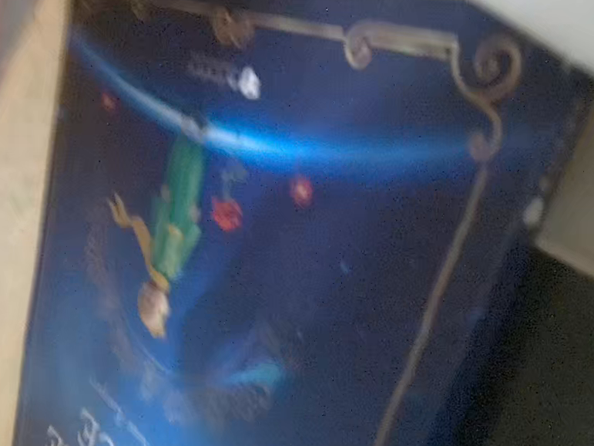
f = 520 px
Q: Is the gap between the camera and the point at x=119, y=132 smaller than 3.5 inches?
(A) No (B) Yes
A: (A) No
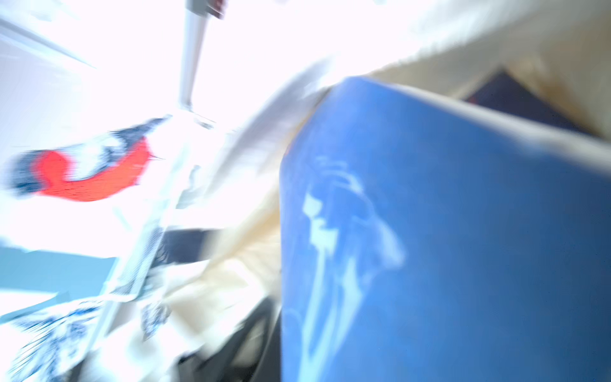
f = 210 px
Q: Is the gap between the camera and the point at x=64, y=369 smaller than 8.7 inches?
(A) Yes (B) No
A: (B) No
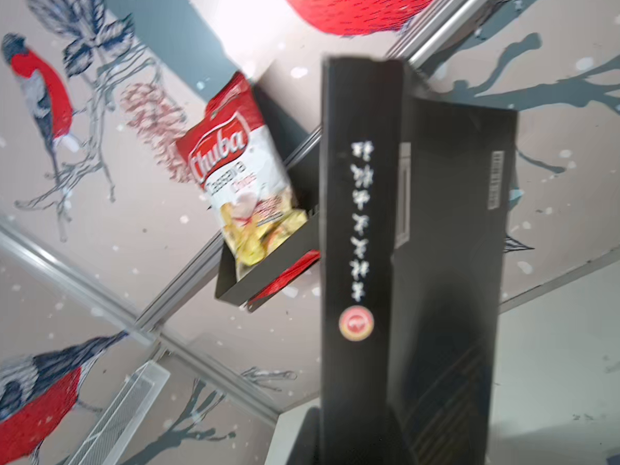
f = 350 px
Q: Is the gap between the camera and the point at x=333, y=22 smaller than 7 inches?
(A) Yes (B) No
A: (B) No
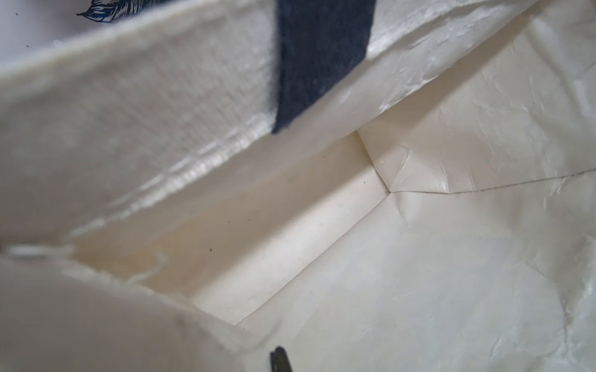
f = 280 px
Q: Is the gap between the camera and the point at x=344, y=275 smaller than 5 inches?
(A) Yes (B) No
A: (B) No
